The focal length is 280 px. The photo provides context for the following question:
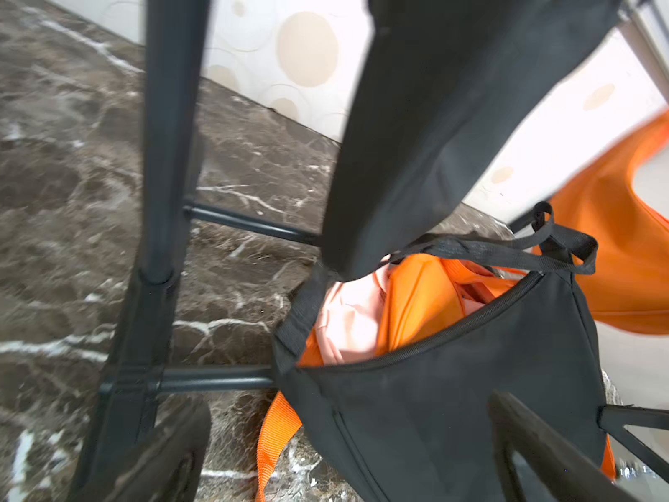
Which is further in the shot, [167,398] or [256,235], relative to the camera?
[256,235]

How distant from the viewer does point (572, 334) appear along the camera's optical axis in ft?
0.88

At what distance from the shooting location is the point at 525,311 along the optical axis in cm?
28.2

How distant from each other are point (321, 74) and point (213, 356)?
0.46 metres

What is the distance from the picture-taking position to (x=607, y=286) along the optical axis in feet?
0.93

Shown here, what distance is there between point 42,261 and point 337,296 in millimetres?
250

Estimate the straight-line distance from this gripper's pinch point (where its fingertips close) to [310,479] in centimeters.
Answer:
21.6

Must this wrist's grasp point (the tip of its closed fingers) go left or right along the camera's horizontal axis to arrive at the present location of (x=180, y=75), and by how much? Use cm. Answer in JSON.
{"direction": "left", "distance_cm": 6.5}

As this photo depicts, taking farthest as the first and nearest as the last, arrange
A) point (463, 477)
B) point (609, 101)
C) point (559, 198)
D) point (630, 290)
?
point (609, 101)
point (559, 198)
point (630, 290)
point (463, 477)

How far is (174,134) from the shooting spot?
131 millimetres

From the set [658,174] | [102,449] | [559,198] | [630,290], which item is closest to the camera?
[102,449]

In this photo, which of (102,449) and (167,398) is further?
(167,398)

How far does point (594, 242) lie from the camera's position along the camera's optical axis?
0.921 feet

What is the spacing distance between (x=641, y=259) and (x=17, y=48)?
68.0 cm

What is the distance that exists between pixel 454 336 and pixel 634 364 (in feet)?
2.19

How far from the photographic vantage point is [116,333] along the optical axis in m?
0.22

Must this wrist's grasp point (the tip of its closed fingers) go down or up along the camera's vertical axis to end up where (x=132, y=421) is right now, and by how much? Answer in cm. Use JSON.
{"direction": "down", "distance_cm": 5.4}

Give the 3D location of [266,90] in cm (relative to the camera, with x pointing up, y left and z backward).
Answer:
(27.1, 12.1, -51.1)

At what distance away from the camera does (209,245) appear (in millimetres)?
318

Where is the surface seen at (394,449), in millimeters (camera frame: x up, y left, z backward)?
(-150, -49, -225)

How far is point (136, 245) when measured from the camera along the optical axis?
0.28 meters

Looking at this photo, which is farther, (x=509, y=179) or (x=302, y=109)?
(x=509, y=179)

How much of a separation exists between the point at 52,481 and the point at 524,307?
1.302 feet

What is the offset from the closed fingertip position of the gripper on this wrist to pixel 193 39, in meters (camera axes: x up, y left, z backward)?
(0.124, 0.057, -0.011)

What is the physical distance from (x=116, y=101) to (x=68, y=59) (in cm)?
6.7

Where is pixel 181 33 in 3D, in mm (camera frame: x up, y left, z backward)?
(73, 55, -103)

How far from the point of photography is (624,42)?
477 mm
